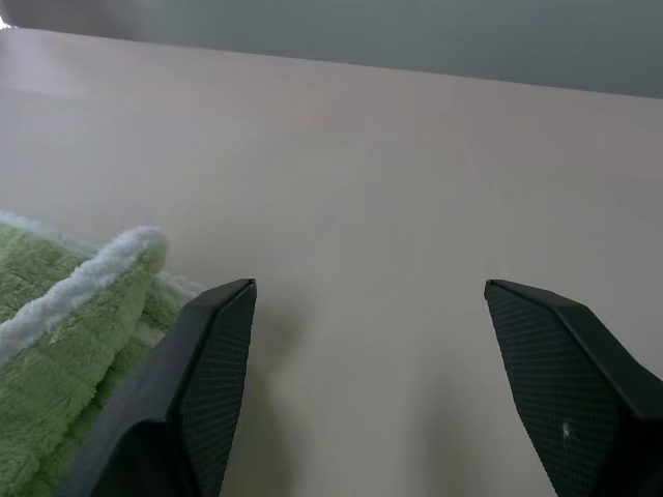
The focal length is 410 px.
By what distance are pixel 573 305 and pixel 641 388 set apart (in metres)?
0.019

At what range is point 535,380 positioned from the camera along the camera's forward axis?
3.12 inches

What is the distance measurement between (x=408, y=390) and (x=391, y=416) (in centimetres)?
1.3

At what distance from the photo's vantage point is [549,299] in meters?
0.079

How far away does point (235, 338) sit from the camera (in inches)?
3.27

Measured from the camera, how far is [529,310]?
0.081 metres

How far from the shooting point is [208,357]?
0.068m

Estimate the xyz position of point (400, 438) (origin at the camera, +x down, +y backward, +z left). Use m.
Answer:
(0.076, -0.162, -0.030)

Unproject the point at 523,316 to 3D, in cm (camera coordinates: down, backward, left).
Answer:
(1.4, -8.4, -4.1)

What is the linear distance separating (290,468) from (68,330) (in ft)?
0.308

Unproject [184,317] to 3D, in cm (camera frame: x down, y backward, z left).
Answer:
(1.2, -7.3, 2.5)

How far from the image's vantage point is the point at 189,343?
0.066 metres

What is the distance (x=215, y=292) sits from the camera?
88 mm

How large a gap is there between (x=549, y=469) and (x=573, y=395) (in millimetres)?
17

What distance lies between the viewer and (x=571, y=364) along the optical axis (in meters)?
0.068

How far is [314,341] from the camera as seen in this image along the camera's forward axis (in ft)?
0.649

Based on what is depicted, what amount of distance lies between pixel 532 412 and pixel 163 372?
69mm
